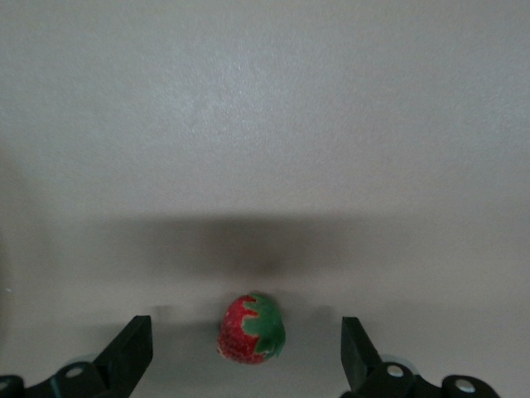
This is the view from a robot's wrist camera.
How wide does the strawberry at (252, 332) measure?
0.030 m
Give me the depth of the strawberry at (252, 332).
0.143 m
